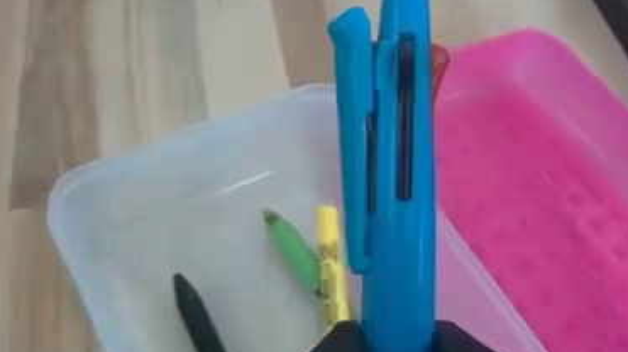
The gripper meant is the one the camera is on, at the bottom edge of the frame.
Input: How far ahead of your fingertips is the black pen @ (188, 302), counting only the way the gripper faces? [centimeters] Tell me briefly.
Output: Estimated 9.9 centimetres.
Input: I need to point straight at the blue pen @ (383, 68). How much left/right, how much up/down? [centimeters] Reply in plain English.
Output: 0.3 centimetres to the left and 5.2 centimetres up in the gripper's frame.
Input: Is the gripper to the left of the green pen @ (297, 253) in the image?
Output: No.
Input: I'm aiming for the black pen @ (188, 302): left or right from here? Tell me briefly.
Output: Confirmed: left.
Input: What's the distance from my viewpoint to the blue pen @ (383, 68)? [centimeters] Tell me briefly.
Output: The blue pen @ (383, 68) sits about 9.1 centimetres away.
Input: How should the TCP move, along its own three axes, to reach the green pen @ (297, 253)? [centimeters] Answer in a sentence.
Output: Go 2.8 centimetres to the left, 2.6 centimetres down and 11.7 centimetres forward.
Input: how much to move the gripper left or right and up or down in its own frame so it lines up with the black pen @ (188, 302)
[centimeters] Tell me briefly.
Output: Go 6.9 centimetres to the left and 4.0 centimetres down.
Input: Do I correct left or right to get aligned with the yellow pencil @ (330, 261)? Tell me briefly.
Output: That's left.
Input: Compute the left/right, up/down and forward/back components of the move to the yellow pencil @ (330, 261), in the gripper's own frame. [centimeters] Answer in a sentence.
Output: The gripper should go 1.4 centimetres to the left, 2.7 centimetres down and 11.0 centimetres forward.
